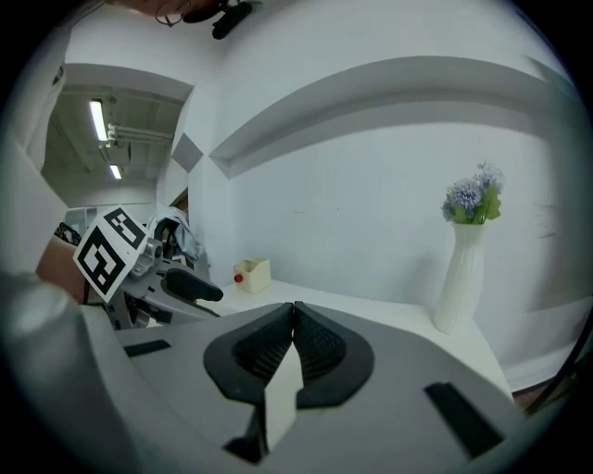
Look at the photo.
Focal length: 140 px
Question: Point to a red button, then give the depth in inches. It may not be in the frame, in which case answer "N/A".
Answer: (238, 278), 18.6 inches

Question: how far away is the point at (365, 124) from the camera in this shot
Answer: It's 15.9 inches away.

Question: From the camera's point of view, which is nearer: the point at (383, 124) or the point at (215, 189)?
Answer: Going with the point at (383, 124).

